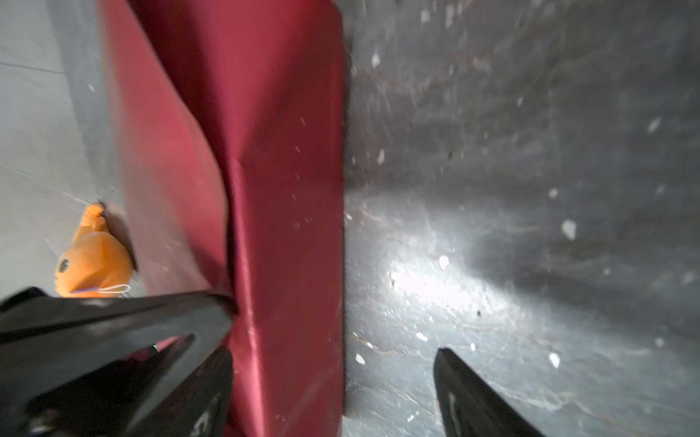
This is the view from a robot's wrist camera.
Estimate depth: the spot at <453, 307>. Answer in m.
~0.130 meters
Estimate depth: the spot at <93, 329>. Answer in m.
~0.094 meters
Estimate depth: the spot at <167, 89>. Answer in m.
~0.093 meters
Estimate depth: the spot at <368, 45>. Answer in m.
~0.126 meters
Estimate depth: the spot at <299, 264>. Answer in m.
~0.126 meters
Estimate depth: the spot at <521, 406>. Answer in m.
~0.122 meters
